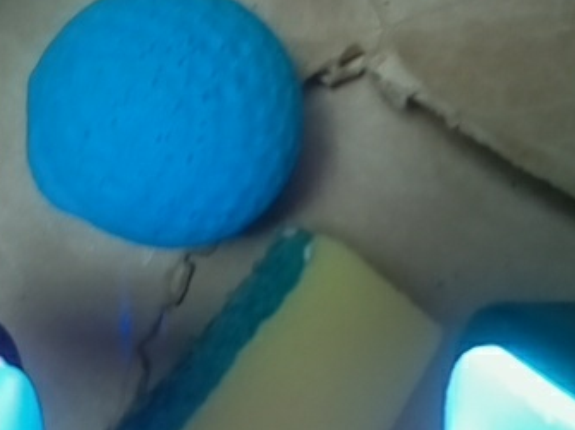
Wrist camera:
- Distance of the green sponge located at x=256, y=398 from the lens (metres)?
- About 0.080 m
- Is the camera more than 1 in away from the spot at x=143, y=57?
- Yes
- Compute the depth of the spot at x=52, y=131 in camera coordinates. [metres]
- About 0.074 m
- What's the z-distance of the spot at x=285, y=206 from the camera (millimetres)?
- About 107 mm
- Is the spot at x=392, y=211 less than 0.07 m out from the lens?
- No
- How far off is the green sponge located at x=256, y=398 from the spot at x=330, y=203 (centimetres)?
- About 4.1 cm
